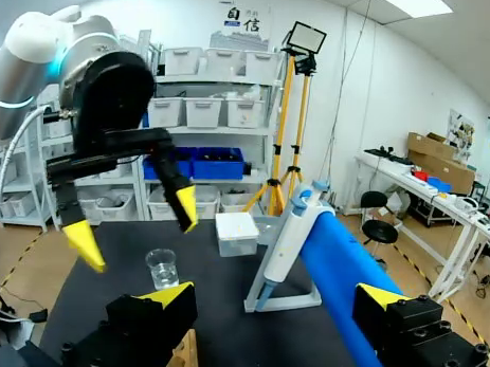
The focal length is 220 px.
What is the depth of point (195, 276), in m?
0.491
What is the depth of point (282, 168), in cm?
246.4
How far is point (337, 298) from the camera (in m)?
0.195
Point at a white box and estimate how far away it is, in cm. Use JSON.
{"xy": [235, 227], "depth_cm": 59.0}
